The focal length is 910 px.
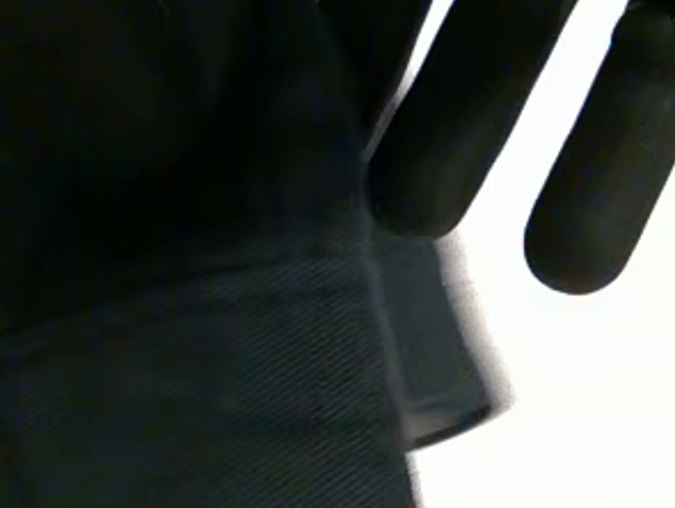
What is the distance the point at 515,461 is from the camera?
0.30 metres

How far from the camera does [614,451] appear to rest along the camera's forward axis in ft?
1.11

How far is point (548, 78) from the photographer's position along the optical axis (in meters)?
0.41

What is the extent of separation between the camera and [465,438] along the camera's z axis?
0.939 ft

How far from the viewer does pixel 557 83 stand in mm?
414
